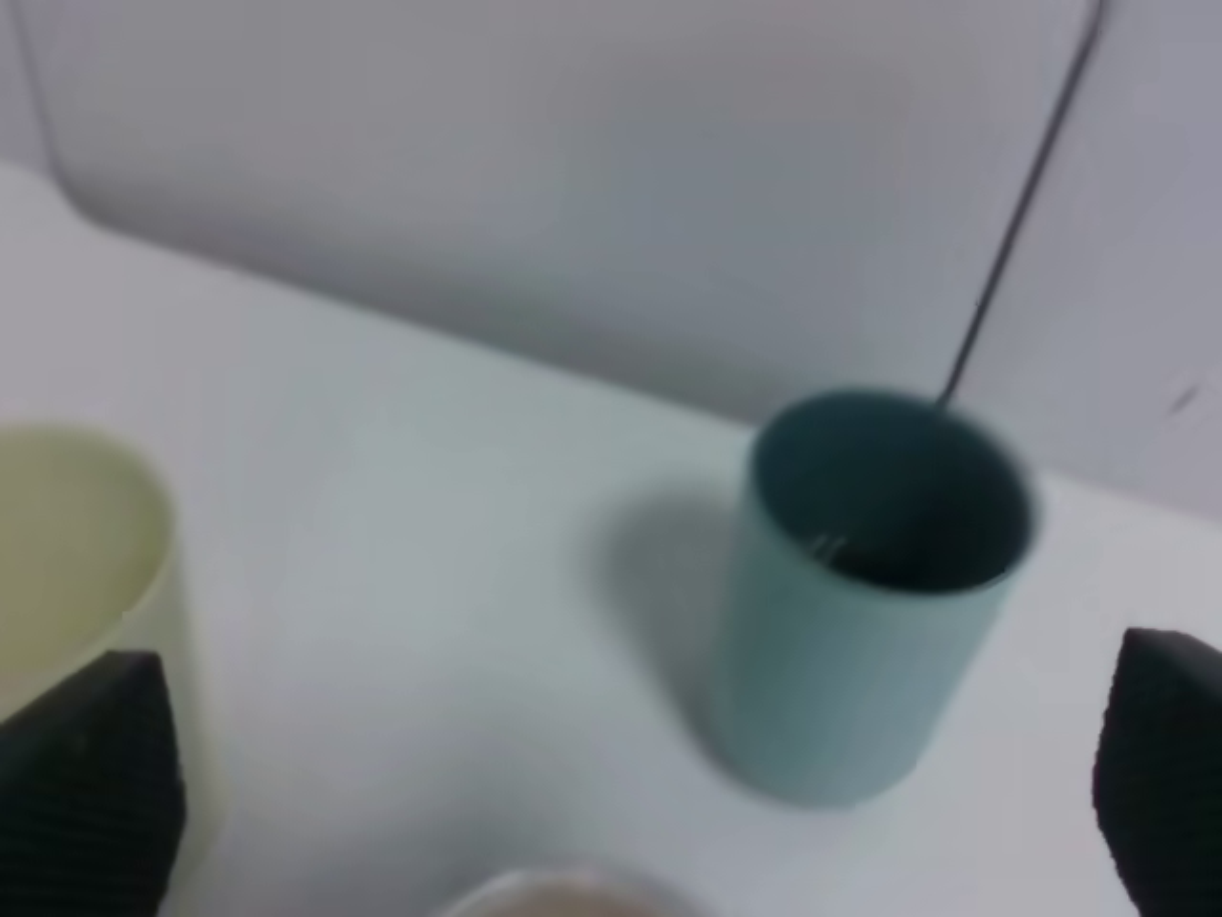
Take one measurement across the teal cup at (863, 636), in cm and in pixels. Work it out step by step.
Real size ≈ 11.2 cm
Edge pixels: (830, 804), (911, 398)
Size in the image = √((911 − 830)² + (804 − 398)²) = 414 px
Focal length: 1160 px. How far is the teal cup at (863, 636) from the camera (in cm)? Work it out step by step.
Depth = focal length × real size / size in the image = 1160 × 11.2 / 414 = 31.4 cm
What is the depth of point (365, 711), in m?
0.33
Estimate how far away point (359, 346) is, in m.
0.46
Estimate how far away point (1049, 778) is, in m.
0.34
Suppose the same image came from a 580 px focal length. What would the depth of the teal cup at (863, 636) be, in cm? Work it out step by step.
Depth = focal length × real size / size in the image = 580 × 11.2 / 414 = 15.7 cm
